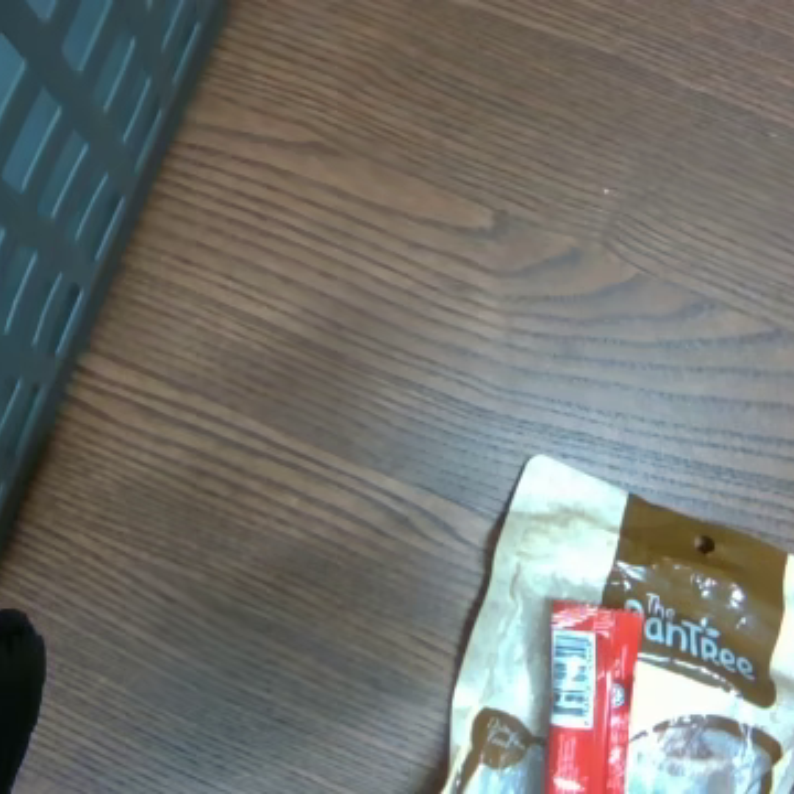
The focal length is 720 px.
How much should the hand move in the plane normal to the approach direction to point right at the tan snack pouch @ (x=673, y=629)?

Right: 9.9 cm, down: 12.3 cm

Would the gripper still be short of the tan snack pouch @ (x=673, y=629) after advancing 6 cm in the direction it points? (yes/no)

Yes

